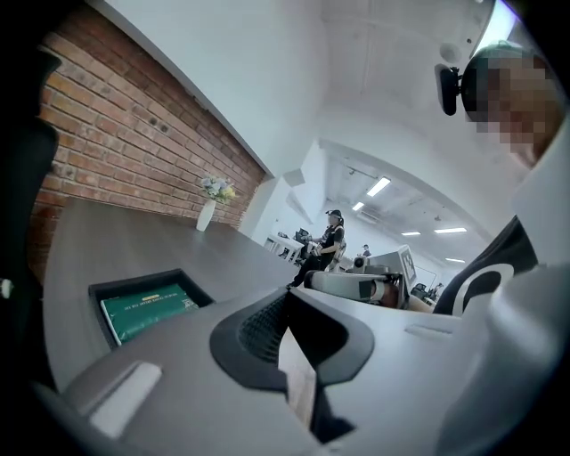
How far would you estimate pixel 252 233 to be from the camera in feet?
4.65

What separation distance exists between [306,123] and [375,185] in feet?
8.30

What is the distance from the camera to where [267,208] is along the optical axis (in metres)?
1.46

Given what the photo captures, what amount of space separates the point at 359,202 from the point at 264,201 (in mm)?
4729

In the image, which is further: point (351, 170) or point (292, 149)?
point (351, 170)

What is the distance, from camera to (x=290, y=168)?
53.42 inches

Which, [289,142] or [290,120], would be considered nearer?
[290,120]

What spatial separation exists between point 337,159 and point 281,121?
8.582 ft

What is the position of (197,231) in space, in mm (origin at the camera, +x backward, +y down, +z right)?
(-714, 29, -532)

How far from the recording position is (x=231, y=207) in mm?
1200

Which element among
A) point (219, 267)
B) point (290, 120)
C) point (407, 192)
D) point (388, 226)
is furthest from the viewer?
point (388, 226)

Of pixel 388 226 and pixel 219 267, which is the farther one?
pixel 388 226

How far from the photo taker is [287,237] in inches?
90.40

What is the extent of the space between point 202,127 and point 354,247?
5.76 metres

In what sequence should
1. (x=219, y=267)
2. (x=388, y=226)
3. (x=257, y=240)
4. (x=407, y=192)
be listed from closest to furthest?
(x=219, y=267)
(x=257, y=240)
(x=407, y=192)
(x=388, y=226)

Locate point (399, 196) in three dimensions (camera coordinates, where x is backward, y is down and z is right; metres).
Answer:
(-3.231, -0.883, 3.320)

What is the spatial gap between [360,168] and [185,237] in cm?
369.7

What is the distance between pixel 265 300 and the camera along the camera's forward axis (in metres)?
0.08

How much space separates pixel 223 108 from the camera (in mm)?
543

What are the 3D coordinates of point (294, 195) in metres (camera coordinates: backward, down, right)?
(-2.160, -0.505, 0.125)

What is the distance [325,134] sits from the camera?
1.38 meters

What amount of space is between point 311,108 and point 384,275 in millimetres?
1820

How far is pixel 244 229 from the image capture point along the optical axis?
1.44 meters
